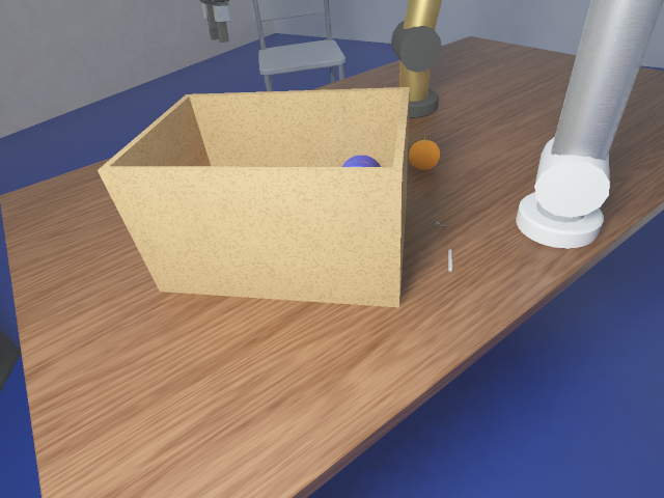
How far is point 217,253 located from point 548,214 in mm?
513

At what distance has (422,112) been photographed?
1.07m

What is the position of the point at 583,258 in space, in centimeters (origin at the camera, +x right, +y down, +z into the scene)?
(38.4, 1.5, 63.3)

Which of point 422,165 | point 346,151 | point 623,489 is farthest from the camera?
point 623,489

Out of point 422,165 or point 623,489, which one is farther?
point 623,489

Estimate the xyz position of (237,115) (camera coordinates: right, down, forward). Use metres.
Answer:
(-0.164, -0.230, 0.715)

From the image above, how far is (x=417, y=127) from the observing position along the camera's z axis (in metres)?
1.04

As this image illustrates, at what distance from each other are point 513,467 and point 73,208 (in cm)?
116.5

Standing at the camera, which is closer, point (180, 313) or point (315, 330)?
point (315, 330)

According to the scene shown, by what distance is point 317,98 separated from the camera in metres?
0.67

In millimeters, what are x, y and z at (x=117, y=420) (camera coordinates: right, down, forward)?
(-257, 206, 498)

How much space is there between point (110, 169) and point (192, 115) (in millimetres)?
241

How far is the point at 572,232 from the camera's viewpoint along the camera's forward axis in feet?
2.07

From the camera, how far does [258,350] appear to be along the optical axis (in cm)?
55.9

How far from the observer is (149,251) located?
0.61m

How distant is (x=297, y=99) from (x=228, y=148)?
0.17 meters

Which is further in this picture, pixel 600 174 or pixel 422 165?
pixel 422 165

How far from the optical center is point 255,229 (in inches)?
21.39

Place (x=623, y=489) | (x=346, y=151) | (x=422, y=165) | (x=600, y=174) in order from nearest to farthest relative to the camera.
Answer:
1. (x=600, y=174)
2. (x=346, y=151)
3. (x=422, y=165)
4. (x=623, y=489)

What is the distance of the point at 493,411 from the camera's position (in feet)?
3.60

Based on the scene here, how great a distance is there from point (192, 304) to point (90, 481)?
256 mm

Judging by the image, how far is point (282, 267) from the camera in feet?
1.90

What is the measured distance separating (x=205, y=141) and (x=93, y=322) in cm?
35.9
